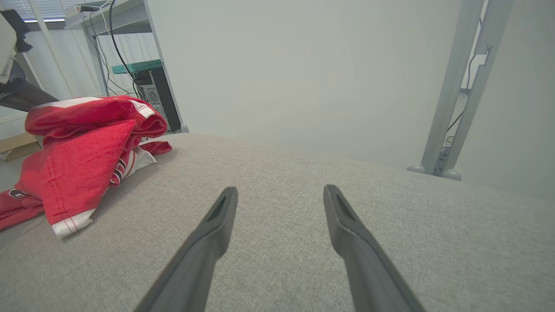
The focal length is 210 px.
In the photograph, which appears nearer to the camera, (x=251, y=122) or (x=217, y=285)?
(x=217, y=285)

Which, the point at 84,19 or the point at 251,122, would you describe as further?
the point at 84,19

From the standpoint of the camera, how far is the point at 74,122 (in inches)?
9.80

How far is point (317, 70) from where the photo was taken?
0.531 m

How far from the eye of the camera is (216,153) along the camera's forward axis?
14.26 inches

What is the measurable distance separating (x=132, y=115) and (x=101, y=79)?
4.623 ft

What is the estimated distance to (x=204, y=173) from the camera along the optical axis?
0.971 ft

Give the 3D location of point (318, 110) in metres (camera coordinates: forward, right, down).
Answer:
(0.577, 0.114, -0.170)

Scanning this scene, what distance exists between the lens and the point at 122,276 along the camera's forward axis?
165mm

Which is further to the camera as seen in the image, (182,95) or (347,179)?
(182,95)

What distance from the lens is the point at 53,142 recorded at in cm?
24.8

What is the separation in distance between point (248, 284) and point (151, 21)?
0.971 meters

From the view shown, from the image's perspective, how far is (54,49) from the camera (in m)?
1.472

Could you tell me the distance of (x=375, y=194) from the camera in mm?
224

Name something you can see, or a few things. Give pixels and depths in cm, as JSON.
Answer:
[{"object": "garment", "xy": [82, 160], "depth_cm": 23.9}]

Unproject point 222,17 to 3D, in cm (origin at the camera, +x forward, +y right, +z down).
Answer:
(59.9, -15.5, -44.5)

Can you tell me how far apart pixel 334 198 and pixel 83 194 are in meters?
0.266

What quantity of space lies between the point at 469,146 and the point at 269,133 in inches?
20.08
